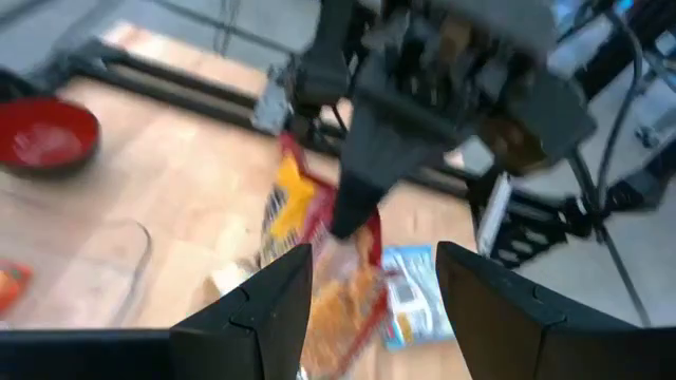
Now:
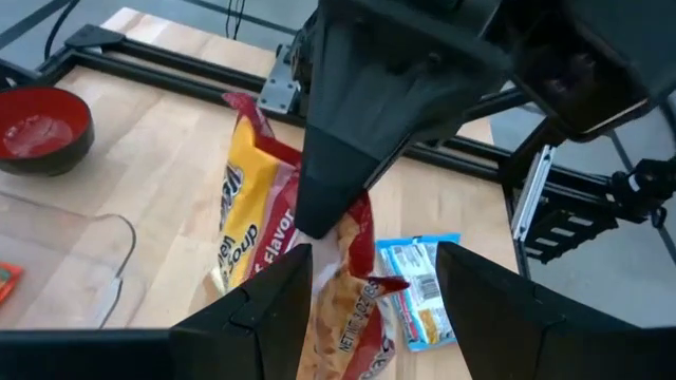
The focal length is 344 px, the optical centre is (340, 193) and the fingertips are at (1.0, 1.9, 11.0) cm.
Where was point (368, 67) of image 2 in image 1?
[382, 126]
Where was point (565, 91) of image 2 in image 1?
[506, 147]
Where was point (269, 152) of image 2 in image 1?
[312, 179]
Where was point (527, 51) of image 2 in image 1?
[487, 120]
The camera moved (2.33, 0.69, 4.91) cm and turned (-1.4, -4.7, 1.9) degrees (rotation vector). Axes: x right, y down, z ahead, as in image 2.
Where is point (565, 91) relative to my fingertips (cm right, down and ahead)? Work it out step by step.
In image 1: (506, 147)
Lens distortion: small
Without the rotation = (506, 147) rotated by (1.4, 4.7, -1.9) degrees = (541, 130)
Parallax in y = 130 - 91 = 39 px
Pixels from centre = 130 - 193 = -63 px
Depth = (focal length × move down - pixels from centre × move ahead) / parallax = (344 × 0.69 - (-63) × 4.91) / 39 = (237.36 - (-309.33)) / 39 = 546.69 / 39 = 14.0 cm
Right of the camera ≈ 9.3 cm
Down from the camera ≈ -4.2 cm
From the fingertips = (right, down, depth) - fingertips = (9.3, -4.2, 14.0) - (1.0, 1.9, 11.0) = (8.3, -6.1, 3.0) cm
Would the fingertips close on that exact spot? no
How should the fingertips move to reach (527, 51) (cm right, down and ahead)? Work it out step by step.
In image 1: (487, 120)
Lens distortion: small
Without the rotation = (487, 120) rotated by (1.4, 4.7, -1.9) degrees = (520, 103)
Parallax in y = 103 - 51 = 52 px
Pixels from centre = 103 - 193 = -90 px
Depth = (focal length × move down - pixels from centre × move ahead) / parallax = (344 × 0.69 - (-90) × 4.91) / 52 = (237.36 - (-441.9)) / 52 = 679.26 / 52 = 13.1 cm
Right of the camera = (x - centre x) × depth / focal length = (527 - 340) × 13.1 / 344 = 7.1 cm
Down from the camera = (y - centre y) × depth / focal length = (51 - 193) × 13.1 / 344 = -5.4 cm
From the fingertips = (right, down, depth) - fingertips = (7.1, -5.4, 13.1) - (1.0, 1.9, 11.0) = (6.1, -7.3, 2.1) cm
Would the fingertips close on that exact spot? no
